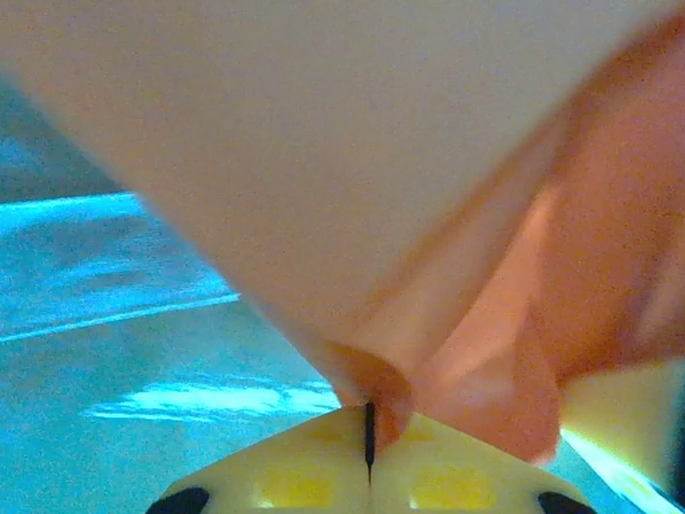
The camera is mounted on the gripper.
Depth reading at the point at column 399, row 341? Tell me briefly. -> The distance from the camera to the point at column 399, row 341 is 13.6 centimeters.
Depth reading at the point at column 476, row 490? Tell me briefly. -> The distance from the camera to the point at column 476, row 490 is 7.0 centimeters.
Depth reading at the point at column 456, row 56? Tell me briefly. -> The distance from the camera to the point at column 456, row 56 is 12.3 centimeters.
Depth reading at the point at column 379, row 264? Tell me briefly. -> The distance from the camera to the point at column 379, row 264 is 12.8 centimeters.
